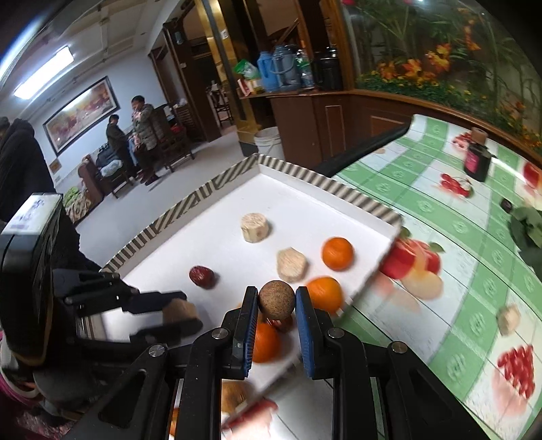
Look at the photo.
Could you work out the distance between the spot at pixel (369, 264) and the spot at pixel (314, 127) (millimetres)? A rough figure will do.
Close to 1309 mm.
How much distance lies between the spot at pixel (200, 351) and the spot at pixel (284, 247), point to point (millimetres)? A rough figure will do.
About 162 mm.
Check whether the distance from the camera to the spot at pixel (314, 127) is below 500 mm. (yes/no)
no
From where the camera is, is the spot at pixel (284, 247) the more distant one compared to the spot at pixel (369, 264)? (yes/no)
yes
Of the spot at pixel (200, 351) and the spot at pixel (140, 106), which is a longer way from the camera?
The farther one is the spot at pixel (140, 106).
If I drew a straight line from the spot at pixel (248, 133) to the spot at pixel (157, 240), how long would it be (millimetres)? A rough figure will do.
Best guess: 2008 mm.
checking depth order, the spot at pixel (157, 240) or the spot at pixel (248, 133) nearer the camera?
The spot at pixel (157, 240) is in front.
